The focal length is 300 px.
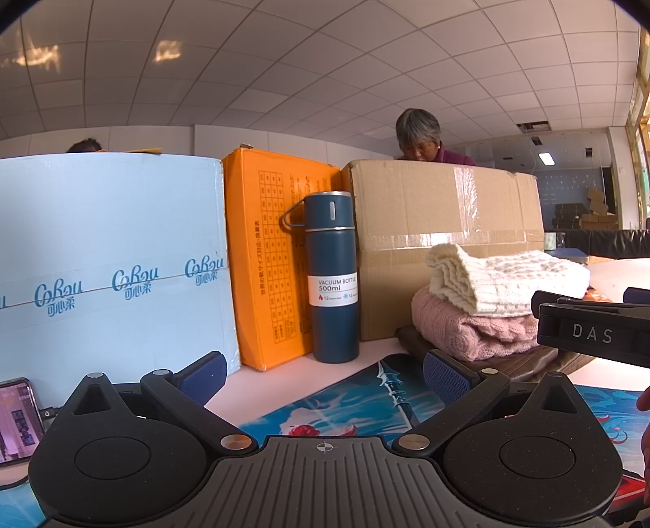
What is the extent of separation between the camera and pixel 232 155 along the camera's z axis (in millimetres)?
351

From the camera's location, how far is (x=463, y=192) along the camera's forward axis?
1.558ft

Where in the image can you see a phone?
[16,423]

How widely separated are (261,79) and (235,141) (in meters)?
1.404

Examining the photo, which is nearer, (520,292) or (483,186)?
(520,292)

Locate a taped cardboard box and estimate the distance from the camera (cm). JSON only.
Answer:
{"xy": [443, 228], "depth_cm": 46.8}

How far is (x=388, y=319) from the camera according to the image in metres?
0.464

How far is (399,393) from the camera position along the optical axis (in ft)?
0.970

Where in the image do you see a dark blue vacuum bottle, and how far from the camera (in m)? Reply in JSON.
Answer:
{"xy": [331, 280], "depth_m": 0.382}

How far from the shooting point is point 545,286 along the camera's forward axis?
281 millimetres

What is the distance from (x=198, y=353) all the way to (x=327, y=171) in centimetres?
33.3

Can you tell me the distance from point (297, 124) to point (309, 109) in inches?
21.10

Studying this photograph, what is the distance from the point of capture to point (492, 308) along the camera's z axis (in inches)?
10.31

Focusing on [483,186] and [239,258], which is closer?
[239,258]

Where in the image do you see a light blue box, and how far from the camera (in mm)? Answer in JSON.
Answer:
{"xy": [110, 260], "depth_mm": 246}

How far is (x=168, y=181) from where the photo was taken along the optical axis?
11.57 inches

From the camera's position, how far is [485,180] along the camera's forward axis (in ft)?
1.587

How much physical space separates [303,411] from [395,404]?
90 millimetres

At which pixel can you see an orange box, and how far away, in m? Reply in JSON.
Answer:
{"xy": [276, 260], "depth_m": 0.394}

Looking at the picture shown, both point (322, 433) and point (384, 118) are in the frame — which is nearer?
point (322, 433)

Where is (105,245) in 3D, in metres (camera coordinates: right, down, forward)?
(-0.219, -0.033, 0.240)

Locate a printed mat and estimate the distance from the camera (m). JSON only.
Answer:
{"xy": [349, 402], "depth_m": 0.287}

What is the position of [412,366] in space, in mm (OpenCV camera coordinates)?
(106, 107, 354)
